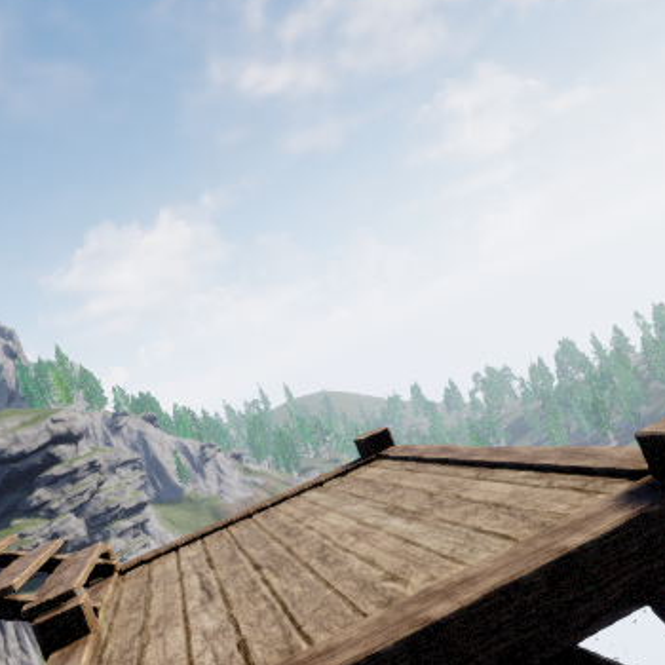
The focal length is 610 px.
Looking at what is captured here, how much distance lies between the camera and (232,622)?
297 cm

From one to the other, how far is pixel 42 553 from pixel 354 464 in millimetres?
2954

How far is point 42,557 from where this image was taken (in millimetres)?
4344

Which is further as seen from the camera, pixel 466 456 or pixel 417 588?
pixel 466 456

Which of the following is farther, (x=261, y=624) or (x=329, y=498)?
(x=329, y=498)

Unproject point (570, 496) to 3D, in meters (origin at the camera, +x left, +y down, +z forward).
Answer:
(-1.11, 0.81, 2.98)

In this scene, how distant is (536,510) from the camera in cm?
300

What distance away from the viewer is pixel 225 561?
14.0 ft

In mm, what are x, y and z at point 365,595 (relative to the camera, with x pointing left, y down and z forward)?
(-136, 1192, 2662)

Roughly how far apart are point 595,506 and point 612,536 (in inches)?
10.0

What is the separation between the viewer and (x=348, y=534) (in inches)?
148

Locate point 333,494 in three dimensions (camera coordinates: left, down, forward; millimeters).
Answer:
(15, 1440, 5168)

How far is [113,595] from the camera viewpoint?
14.8 ft

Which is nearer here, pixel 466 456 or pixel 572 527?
pixel 572 527

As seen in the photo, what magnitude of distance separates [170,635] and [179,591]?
0.86 meters

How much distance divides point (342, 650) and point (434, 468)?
8.95ft

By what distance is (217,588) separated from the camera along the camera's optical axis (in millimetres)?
3658

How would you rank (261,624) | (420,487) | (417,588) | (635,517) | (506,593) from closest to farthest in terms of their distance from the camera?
(506,593)
(635,517)
(417,588)
(261,624)
(420,487)

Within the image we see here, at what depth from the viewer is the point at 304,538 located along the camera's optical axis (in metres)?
4.06

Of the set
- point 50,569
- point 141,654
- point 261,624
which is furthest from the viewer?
point 50,569

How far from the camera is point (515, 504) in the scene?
10.4 feet

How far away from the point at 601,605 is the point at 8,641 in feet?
278

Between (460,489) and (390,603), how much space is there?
1.46 m
